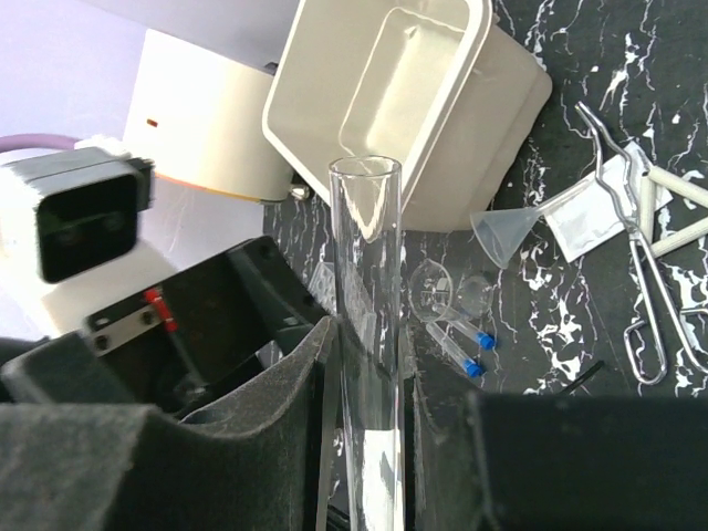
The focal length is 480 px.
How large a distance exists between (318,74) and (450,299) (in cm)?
31.4

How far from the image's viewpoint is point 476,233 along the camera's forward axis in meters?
0.459

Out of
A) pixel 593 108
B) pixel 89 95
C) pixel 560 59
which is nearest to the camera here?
pixel 593 108

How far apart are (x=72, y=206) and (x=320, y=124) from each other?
46.3cm

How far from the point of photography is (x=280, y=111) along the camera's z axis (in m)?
0.587

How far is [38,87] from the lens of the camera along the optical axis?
0.742 meters

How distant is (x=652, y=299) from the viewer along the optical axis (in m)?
0.354

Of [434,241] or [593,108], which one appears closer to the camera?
[593,108]

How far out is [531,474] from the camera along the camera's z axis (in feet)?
0.098

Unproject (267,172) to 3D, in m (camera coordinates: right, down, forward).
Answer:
(-0.120, -0.131, 0.687)

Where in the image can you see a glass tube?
(367,278)

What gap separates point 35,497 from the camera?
31 millimetres

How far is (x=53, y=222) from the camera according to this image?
182 mm

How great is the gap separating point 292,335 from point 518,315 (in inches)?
11.82

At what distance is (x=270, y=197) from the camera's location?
2.336ft

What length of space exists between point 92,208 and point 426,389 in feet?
0.527

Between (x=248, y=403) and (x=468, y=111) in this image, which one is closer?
(x=248, y=403)

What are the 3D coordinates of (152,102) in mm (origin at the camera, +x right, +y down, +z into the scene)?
(-256, -208, 634)
